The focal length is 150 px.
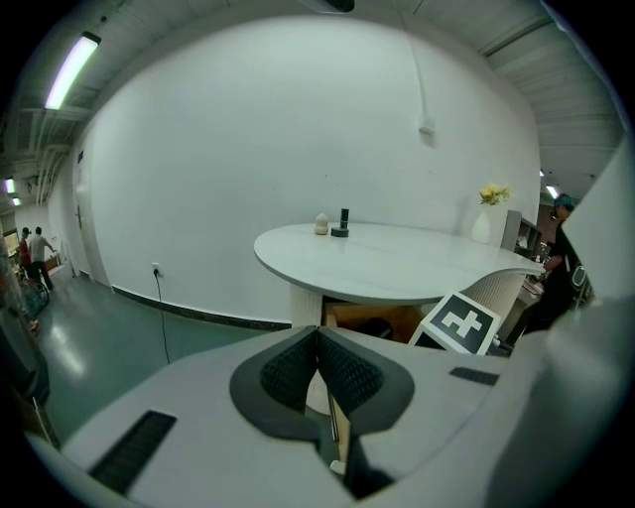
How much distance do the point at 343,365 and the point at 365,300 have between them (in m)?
0.084

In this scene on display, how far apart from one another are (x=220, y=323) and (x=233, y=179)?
3.274 ft

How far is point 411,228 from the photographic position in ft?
2.262

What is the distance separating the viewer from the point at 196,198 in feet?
2.227

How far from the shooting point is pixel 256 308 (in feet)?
2.908

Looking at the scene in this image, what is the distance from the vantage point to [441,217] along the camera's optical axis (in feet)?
2.276

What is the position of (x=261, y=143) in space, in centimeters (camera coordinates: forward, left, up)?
(59.9, 26.8, 53.6)

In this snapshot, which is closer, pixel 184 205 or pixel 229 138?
pixel 229 138

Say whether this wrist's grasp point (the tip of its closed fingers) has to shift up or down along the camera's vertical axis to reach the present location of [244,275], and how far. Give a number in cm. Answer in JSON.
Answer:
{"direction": "down", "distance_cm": 6.8}

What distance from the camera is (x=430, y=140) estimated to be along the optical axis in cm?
56.8

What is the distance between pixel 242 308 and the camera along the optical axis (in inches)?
35.07

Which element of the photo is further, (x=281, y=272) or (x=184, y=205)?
(x=184, y=205)

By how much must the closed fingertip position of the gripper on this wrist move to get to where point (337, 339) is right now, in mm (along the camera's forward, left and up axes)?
(-28, -4, 2)

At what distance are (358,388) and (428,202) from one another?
2.983 ft

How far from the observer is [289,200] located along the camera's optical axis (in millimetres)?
689

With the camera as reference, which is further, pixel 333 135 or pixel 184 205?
pixel 184 205

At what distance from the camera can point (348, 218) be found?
2.334ft

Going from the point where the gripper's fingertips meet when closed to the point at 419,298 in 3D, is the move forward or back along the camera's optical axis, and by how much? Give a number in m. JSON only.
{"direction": "forward", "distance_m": 0.031}

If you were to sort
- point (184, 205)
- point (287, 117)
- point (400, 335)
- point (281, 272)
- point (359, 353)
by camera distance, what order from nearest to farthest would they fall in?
point (359, 353) → point (281, 272) → point (400, 335) → point (287, 117) → point (184, 205)

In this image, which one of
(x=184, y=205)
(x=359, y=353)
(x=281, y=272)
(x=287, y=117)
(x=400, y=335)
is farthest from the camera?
(x=184, y=205)

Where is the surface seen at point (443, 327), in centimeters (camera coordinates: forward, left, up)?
(10.5, -11.5, -6.7)

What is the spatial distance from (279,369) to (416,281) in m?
0.189

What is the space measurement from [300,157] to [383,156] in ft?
1.312

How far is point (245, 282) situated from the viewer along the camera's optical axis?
32.67 inches

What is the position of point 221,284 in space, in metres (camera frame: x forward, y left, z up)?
(0.840, 0.599, -0.187)

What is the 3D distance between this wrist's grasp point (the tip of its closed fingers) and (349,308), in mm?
233

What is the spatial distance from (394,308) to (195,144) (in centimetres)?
116.4
